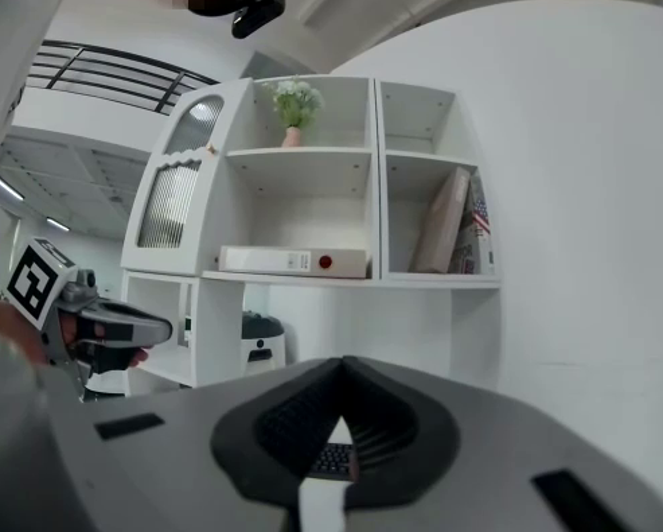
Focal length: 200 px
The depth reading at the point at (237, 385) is 3 inches.
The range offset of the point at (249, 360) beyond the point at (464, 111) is 27 inches.
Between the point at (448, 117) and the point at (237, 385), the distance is 34 inches.
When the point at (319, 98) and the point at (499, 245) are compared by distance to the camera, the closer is the point at (499, 245).
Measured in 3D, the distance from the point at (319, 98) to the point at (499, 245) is 26 inches.
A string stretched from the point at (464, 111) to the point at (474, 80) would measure 16 inches.
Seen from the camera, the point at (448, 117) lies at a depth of 21 inches.
